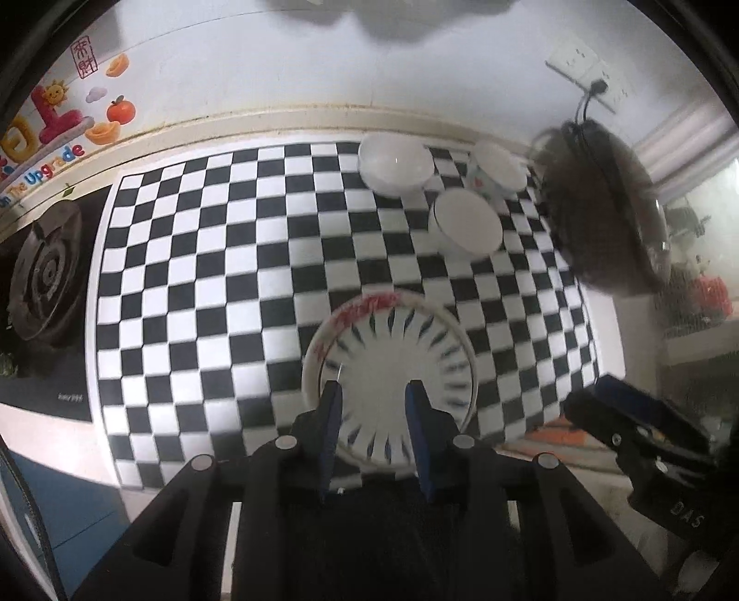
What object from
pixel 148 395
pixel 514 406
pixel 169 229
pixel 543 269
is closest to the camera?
pixel 148 395

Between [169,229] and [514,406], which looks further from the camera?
[514,406]

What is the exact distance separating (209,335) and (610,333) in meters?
0.756

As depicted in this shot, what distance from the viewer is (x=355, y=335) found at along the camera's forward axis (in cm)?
31.3

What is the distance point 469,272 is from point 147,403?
0.494 m

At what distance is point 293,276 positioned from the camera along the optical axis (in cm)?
34.9

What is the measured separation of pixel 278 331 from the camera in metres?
0.329

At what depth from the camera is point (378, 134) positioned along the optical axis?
1.199 feet

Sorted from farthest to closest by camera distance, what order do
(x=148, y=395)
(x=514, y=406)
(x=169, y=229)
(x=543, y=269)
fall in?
(x=543, y=269) > (x=514, y=406) > (x=169, y=229) > (x=148, y=395)

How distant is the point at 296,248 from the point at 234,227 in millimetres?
97

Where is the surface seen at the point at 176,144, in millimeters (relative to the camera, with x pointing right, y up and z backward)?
(-348, 303, -347)

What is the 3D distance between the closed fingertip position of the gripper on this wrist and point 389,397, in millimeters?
201

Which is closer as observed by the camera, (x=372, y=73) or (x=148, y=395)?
(x=148, y=395)

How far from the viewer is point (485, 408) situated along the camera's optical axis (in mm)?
363

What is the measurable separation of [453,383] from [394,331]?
0.097 meters

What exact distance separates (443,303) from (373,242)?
0.128 metres

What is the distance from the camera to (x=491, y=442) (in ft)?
1.155

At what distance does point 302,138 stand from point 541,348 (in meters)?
0.536

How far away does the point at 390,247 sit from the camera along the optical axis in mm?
389

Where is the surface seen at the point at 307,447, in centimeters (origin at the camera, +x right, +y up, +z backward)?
(-2.0, -4.2, -7.9)

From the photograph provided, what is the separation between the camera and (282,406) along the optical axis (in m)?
0.309

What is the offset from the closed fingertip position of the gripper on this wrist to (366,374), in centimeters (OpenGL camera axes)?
(-0.5, -3.6, -19.0)

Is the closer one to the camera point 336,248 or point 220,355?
point 220,355

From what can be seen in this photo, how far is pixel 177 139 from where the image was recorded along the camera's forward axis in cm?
33.9

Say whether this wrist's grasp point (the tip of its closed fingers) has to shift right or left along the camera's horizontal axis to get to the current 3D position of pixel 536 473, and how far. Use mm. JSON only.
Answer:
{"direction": "right", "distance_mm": 47}

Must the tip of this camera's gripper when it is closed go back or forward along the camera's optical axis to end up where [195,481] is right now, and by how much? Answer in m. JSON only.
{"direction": "back", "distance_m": 0.074}

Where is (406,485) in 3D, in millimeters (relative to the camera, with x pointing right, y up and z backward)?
(42, -206, -293)
